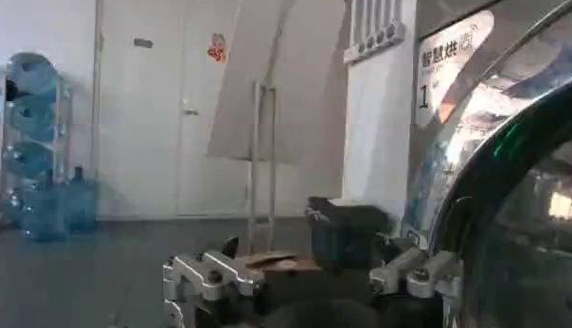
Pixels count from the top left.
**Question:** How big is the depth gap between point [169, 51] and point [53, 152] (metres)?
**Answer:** 0.53 meters

